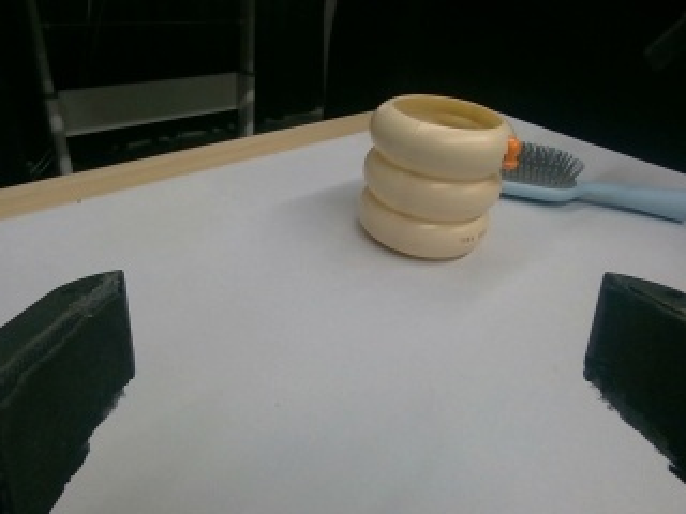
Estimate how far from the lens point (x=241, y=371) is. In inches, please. 9.5 inches
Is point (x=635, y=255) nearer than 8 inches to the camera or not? nope
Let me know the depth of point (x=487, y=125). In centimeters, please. 34.3 centimeters
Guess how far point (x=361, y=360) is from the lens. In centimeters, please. 26.0 centimeters
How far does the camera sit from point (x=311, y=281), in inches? 12.4 inches
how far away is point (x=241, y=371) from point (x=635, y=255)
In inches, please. 13.6 inches
